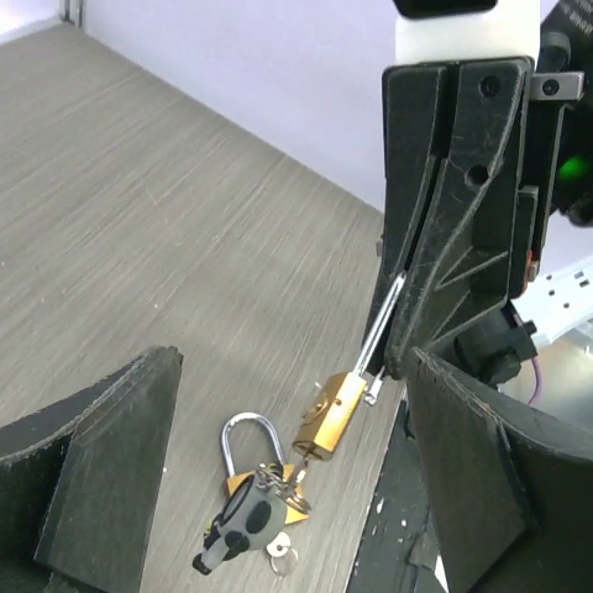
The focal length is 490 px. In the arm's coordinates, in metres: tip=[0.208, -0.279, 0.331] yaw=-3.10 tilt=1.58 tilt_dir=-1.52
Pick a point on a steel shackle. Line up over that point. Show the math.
Steel shackle: at (248, 416)
Spot straight below the gripper: (157, 569)
Gap right in the picture: about 0.062 m
Gap up in the picture: about 0.138 m
Picture right, in the arm's axes = (cos(yaw), sin(yaw)) = (cos(-3.10), sin(-3.10)) = (-0.999, -0.042)
Picture up, in the arm's axes = (-sin(yaw), cos(yaw)) = (0.042, -0.999)
Move = gap right * picture right + gap up * picture up = 0.062 * (-0.999, -0.042) + 0.138 * (0.042, -0.999) = (-0.056, -0.140) m
New position = tip + move = (0.208, -0.279) + (-0.056, -0.140) = (0.152, -0.419) m
Distance to move = sqrt((-0.056)^2 + (-0.140)^2) = 0.151 m
Lined up already (within 0.02 m)? 0.151 >= 0.02, so no
